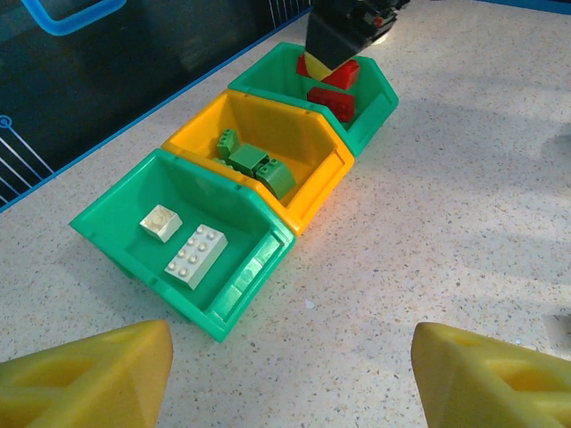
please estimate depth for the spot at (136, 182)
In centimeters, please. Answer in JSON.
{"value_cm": 36.9}
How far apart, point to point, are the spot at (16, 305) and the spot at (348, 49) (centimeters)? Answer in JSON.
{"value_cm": 44.3}
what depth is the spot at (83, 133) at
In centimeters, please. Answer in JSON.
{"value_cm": 54.4}
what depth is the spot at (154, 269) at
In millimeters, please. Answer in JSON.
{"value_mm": 376}
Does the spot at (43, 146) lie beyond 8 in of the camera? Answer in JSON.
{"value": true}
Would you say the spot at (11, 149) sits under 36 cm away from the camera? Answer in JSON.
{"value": false}
